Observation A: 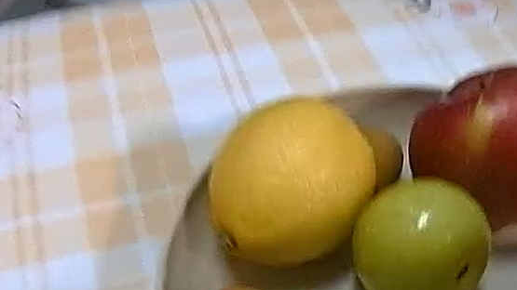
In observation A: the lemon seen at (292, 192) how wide 2.1 inches
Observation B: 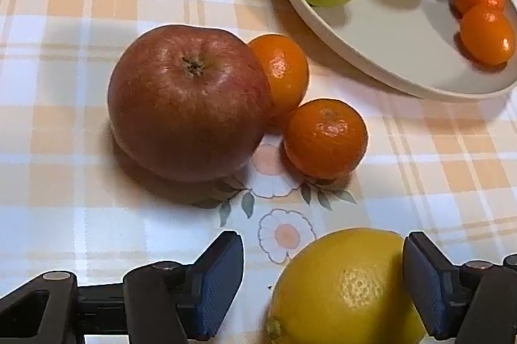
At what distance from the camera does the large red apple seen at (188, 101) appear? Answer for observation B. 6.7 inches
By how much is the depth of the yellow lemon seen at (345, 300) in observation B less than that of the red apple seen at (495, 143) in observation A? 3.7 inches
